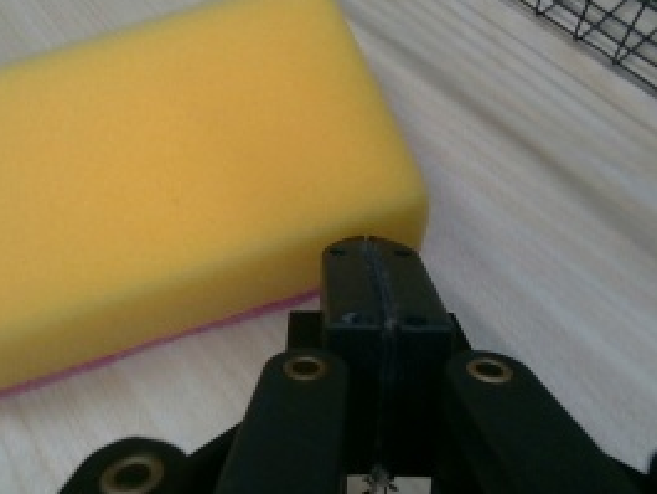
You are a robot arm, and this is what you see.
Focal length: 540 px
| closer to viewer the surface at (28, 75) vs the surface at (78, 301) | the surface at (78, 301) |
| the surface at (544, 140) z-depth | 5.5 in |
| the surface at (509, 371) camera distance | 2.8 in |
